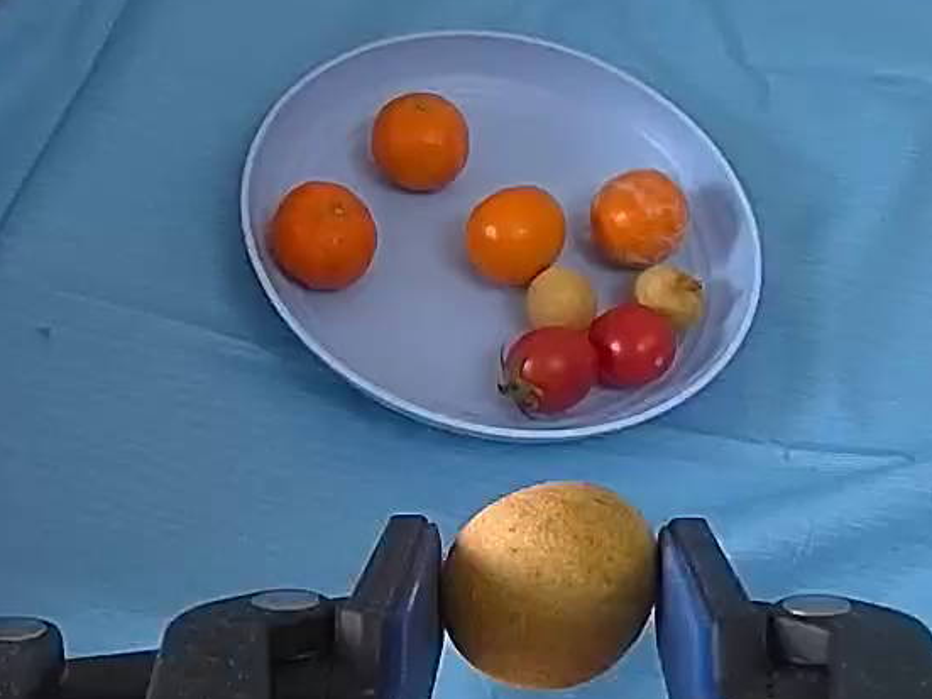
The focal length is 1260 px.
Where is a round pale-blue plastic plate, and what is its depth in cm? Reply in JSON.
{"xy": [416, 329], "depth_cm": 44.3}
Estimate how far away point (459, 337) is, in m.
0.446
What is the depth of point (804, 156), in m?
0.549
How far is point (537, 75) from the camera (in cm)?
52.3
